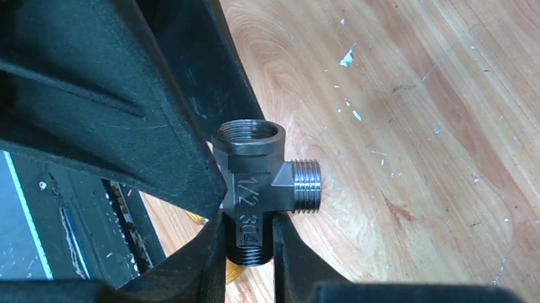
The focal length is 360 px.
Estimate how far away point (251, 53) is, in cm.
29.5
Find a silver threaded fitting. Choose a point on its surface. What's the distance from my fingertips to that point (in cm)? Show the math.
Where the fingertips would meet: at (253, 219), depth ≈ 14.9 cm
Silver threaded fitting: at (307, 169), depth ≈ 12.8 cm
Ahead = object depth - fingertip depth = 12.8 - 14.9 = -2.1 cm
Right of the fingertips ≈ 2.0 cm
Down from the fingertips ≈ -2.0 cm
Distance = sqrt(ahead^2 + right^2 + down^2) = sqrt((-2.1)^2 + 2.0^2 + (-2.0)^2) = 3.5 cm
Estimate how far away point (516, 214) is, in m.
0.218
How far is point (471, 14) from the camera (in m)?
0.228
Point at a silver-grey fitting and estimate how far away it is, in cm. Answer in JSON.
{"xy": [272, 184], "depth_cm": 12.4}
